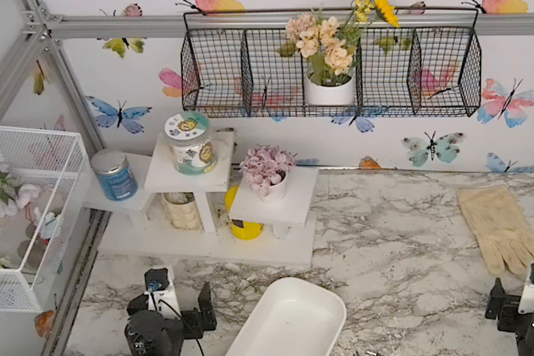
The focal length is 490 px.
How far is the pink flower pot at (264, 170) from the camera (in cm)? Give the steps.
Edge pixels: (239, 162), (288, 178)
Real size ≈ 9.5 cm
Size in pixels = √((288 − 239)² + (178 − 162)²) = 52 px
Depth = focal length × real size / size in pixels = 490 × 9.5 / 52 = 89.5 cm
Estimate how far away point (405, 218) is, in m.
1.148
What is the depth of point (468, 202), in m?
1.163
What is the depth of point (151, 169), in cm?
92.6
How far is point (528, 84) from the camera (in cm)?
108.6
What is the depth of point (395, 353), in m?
0.938
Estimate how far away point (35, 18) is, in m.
0.919
